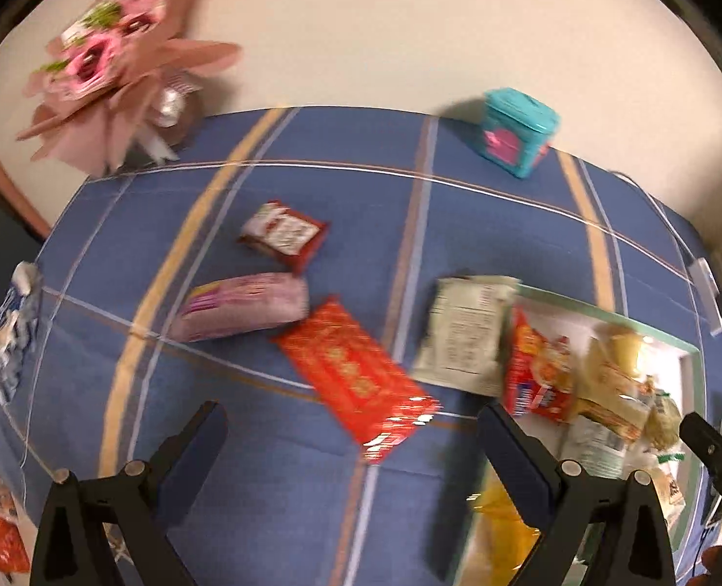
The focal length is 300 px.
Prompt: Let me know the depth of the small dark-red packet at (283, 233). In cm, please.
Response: 24.2 cm

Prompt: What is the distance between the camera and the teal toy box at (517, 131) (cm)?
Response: 25.9 cm

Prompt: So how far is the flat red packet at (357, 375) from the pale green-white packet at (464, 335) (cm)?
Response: 7.8 cm

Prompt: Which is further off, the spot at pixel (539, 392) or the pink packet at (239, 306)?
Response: The pink packet at (239, 306)

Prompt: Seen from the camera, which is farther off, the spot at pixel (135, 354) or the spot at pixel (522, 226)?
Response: The spot at pixel (522, 226)

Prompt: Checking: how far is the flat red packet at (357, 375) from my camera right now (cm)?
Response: 20.1 cm

